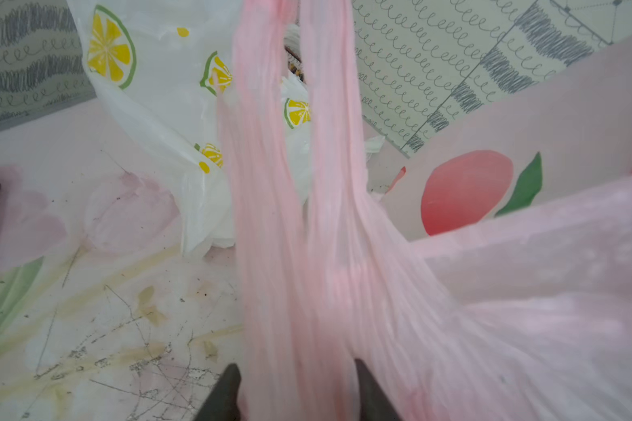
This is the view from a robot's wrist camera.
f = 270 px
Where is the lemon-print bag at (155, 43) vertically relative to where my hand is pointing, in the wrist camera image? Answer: 0.119 meters up
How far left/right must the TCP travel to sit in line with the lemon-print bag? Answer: 0.150 meters to the left
